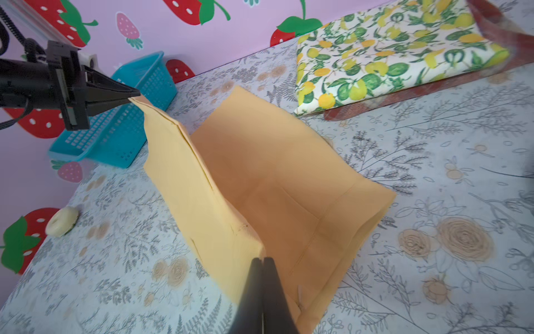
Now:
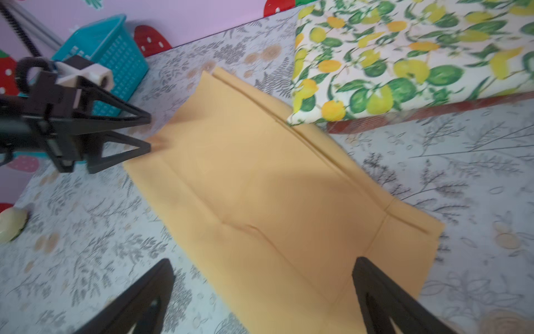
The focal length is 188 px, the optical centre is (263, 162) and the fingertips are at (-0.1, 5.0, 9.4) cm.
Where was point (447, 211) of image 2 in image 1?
[414, 162]
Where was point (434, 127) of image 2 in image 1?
[402, 109]
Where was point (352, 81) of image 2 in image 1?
[338, 79]
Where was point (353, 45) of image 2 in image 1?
[338, 57]
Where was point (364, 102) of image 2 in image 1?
[347, 92]
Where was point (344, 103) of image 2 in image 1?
[333, 94]
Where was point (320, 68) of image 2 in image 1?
[315, 74]
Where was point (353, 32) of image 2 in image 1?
[338, 49]
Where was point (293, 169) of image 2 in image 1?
[300, 149]
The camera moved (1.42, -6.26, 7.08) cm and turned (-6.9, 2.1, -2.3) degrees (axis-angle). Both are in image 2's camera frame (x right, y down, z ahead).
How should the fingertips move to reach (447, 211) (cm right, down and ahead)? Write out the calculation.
Same point in image 1: (414, 162)
Lens distortion: small
Corrected for the turn = (414, 162) rotated by (6.9, -2.1, 2.3) degrees = (404, 145)
Disparity in y = 145 - 211 = -66 px
Pixels from centre = 145 - 162 = -17 px
Depth = (focal length * move down - pixels from centre * move ahead) / disparity = (188 * (-6.26) - (-17) * 7.08) / (-66) = (-1176.88 - (-120.36)) / (-66) = -1056.52 / (-66) = 16.0 cm
Right of the camera: about 15.8 cm
Down from the camera: about 3.9 cm
From the fingertips = (right, down, depth) - fingertips = (15.8, 3.9, 16.0) - (-0.1, 5.0, 9.4) = (15.9, -1.1, 6.6) cm
If I closed now, would that point be between the fingertips? no
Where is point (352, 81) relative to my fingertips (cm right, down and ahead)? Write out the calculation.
Same point in image 1: (338, 79)
Lens distortion: small, but non-square pixels can throw off triangulation
Depth by eye: about 18.4 cm
Right of the camera: about 8.8 cm
Down from the camera: about -7.5 cm
From the fingertips = (right, down, depth) - fingertips = (8.8, -7.5, 18.4) - (-0.1, 5.0, 9.4) = (8.9, -12.5, 9.0) cm
If I closed now, would that point be between the fingertips? no
